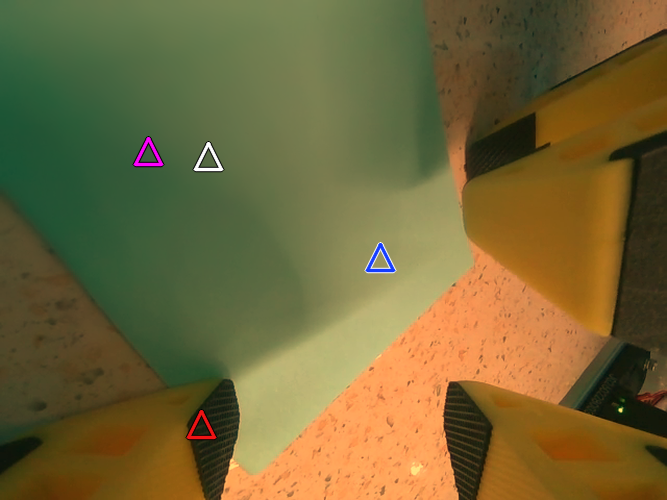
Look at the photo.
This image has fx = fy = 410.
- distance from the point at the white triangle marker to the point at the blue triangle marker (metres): 0.057
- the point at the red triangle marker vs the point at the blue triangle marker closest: point at the red triangle marker
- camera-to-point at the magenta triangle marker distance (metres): 0.070
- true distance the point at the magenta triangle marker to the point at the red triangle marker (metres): 0.051
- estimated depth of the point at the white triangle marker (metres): 0.077
